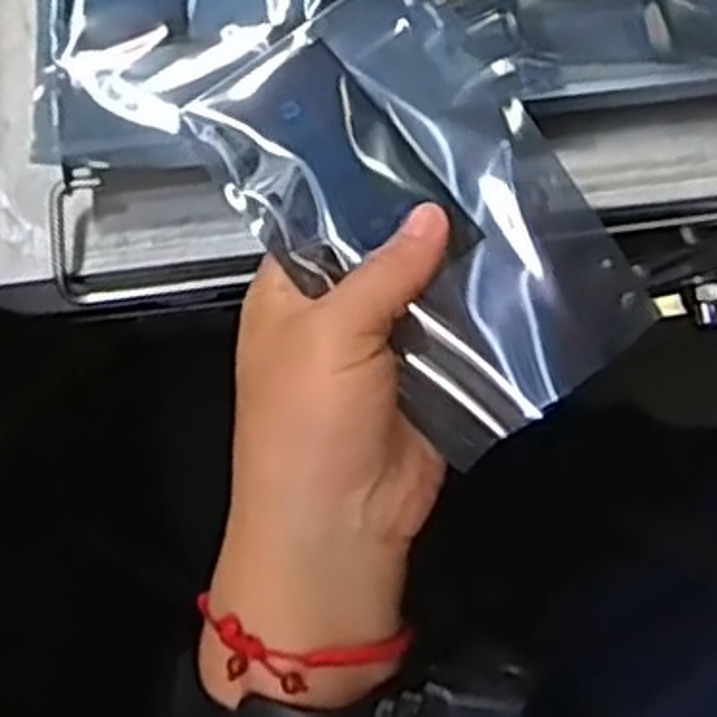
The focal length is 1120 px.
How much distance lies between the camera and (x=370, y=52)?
1.187ft

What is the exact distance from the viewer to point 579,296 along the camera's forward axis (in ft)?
1.224

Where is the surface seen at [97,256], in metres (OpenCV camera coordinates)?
(-0.103, -0.041, 0.450)

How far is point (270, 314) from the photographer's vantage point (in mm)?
348

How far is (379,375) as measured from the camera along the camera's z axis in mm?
330

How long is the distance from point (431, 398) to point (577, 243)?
7.2cm

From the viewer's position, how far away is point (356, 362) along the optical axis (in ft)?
1.062

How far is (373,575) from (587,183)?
20.8 cm

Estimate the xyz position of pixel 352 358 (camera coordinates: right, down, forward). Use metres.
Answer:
(-0.001, -0.001, 0.323)

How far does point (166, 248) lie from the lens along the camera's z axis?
44.9cm

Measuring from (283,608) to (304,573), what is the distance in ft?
0.037

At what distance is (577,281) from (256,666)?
15.6cm

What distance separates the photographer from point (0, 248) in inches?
17.83

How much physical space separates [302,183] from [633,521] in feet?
0.803

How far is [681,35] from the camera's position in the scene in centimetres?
42.0

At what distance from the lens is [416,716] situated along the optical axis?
33.9 cm

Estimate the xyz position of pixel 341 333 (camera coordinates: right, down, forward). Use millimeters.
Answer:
(-5, -8, 321)
